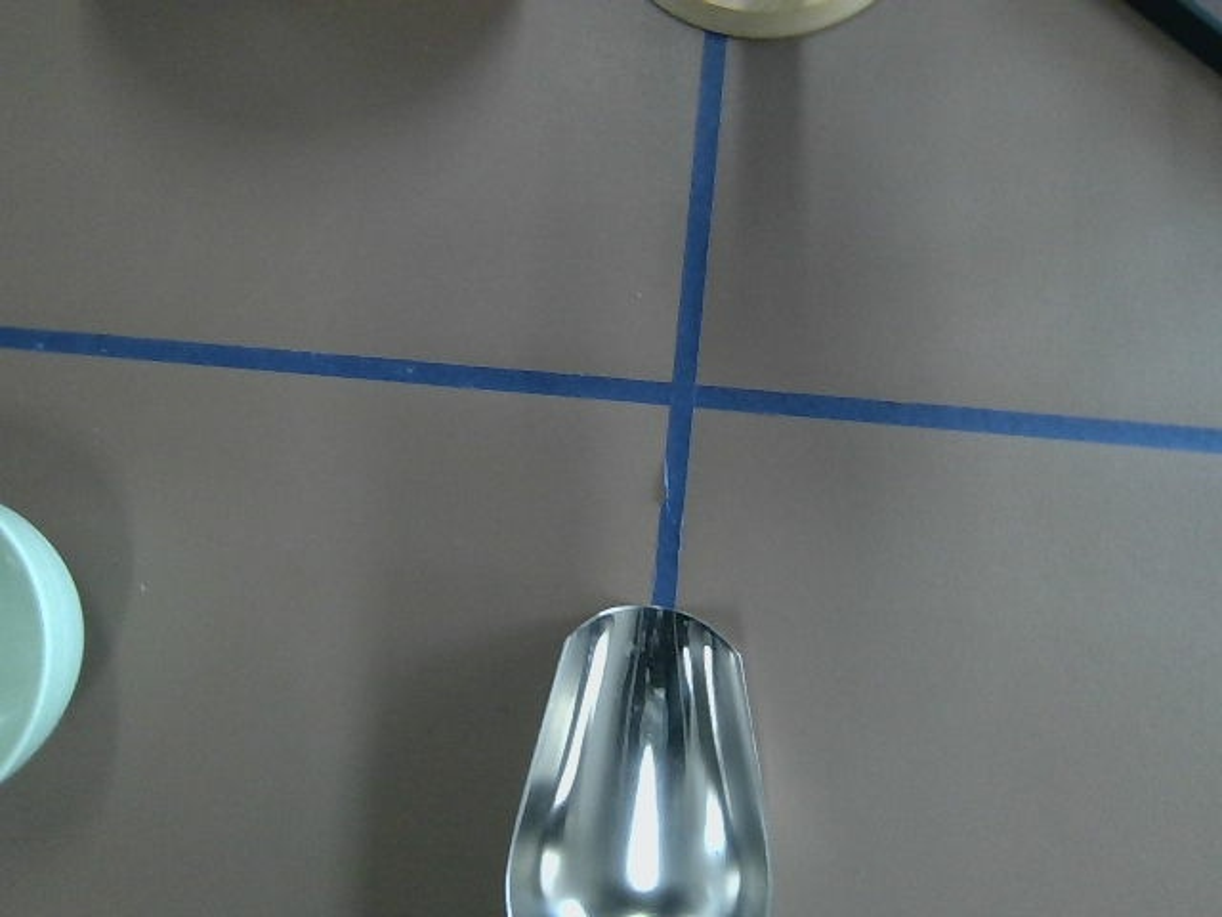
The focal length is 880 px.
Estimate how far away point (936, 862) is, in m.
0.357
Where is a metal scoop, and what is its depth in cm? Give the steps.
Position in the image: (642, 801)
Opposite edges: (533, 761), (757, 761)
Apparent size = 757 - 533 = 224 px
Physical size ≈ 8.9 cm
Distance from the camera = focal length * physical size / apparent size = 880 * 8.9 / 224 = 35.0 cm
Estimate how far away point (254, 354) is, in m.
0.390
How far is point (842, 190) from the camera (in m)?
0.378
